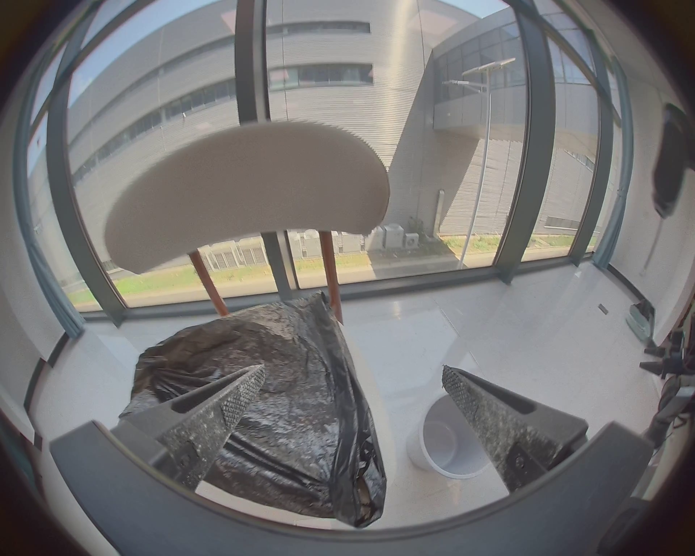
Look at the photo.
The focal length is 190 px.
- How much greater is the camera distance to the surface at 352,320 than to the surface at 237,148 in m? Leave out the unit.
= 0.762
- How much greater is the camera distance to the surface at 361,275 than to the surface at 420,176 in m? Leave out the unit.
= 0.280
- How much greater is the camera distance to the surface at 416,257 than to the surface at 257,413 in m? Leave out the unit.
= 0.867
